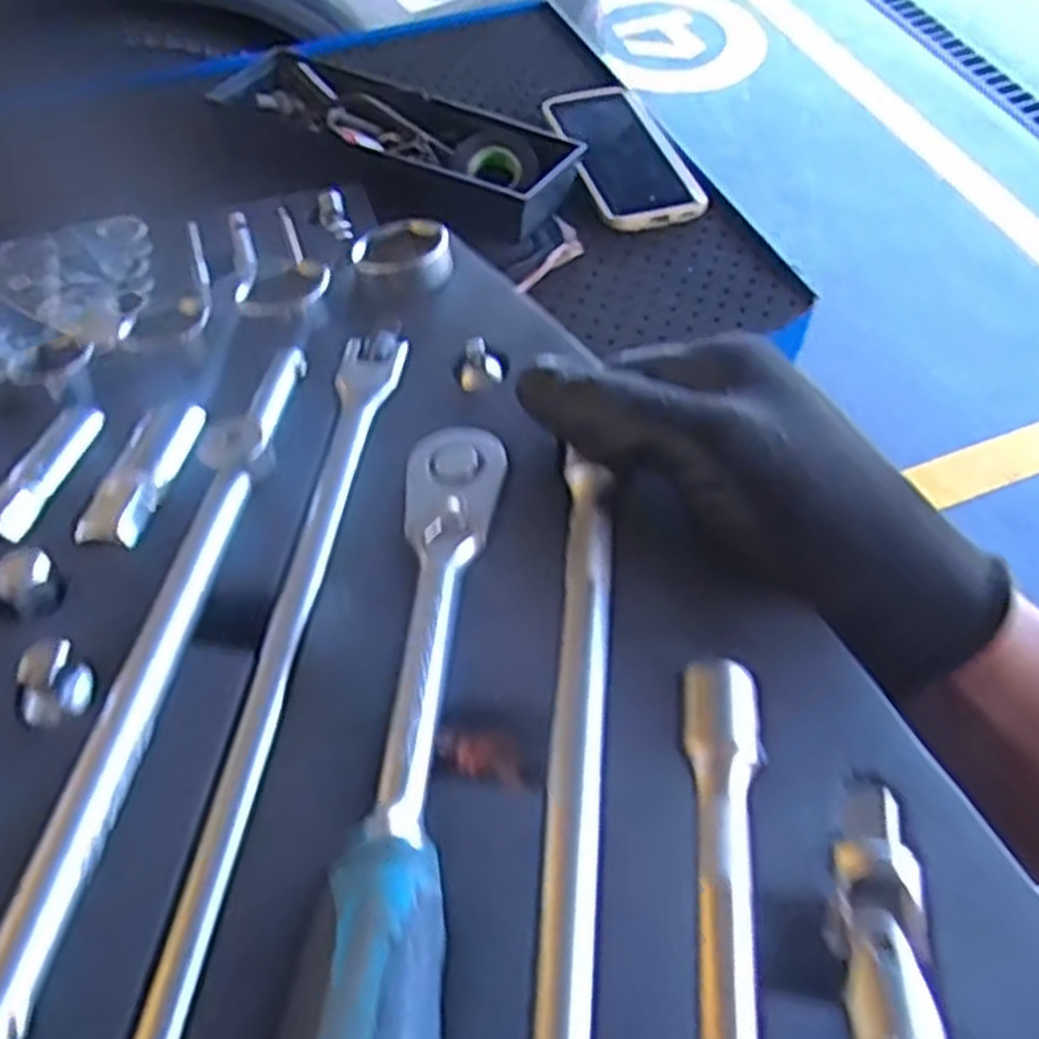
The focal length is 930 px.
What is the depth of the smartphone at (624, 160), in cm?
74.5
